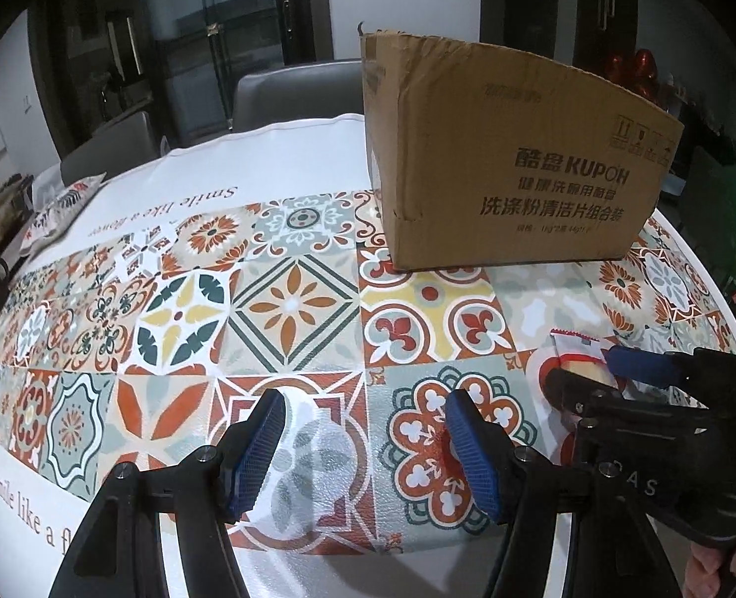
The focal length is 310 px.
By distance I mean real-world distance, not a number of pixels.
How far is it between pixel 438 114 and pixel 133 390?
246 mm

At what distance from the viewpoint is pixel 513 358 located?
0.16 meters

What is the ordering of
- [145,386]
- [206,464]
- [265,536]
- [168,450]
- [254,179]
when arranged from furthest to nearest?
[254,179] → [145,386] → [168,450] → [265,536] → [206,464]

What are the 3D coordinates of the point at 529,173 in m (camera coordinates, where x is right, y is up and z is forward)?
(0.094, 0.074, 0.149)

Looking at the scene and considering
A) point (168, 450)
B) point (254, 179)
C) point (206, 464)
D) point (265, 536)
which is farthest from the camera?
point (254, 179)

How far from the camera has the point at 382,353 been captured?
171 mm

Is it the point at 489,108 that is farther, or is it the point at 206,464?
the point at 489,108

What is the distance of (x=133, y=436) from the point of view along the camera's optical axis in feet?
0.44

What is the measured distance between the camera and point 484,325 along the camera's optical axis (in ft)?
0.59

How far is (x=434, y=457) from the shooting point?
131mm

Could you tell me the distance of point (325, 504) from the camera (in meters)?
0.12

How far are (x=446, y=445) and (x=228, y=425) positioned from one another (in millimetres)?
117

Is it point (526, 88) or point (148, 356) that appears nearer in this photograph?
point (526, 88)

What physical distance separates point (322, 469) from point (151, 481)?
3.36 inches

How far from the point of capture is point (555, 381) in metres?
0.14

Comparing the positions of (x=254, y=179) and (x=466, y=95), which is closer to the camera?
(x=466, y=95)

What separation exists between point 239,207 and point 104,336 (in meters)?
0.18

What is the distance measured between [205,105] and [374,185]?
1387mm

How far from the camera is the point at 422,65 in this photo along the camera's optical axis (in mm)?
104

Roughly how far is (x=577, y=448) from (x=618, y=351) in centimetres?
11.0

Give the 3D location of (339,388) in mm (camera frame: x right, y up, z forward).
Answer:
(-15, -48, 158)

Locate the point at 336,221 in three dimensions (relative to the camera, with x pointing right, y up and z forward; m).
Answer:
(-0.027, 0.067, 0.256)

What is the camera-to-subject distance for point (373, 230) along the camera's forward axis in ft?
0.80
